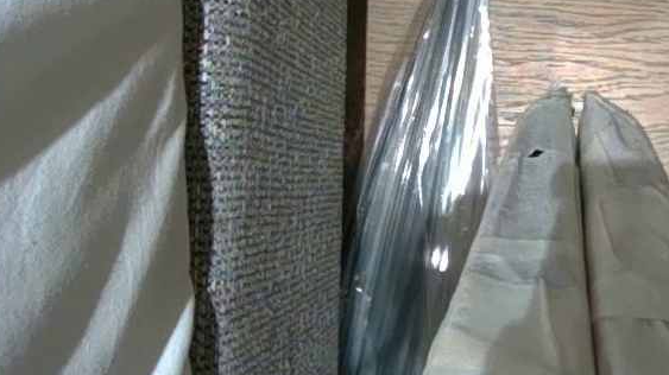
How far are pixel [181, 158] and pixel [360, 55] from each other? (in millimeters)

354 millimeters

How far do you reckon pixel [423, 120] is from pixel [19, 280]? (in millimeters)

399 millimeters

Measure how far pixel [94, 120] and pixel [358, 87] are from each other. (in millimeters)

403 millimeters

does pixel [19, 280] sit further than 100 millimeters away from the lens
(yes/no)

yes

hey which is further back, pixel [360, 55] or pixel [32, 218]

pixel [360, 55]

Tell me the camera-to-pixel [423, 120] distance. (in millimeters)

564 millimeters

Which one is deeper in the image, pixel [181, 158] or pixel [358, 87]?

pixel [358, 87]

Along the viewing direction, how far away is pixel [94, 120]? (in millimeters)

229 millimeters

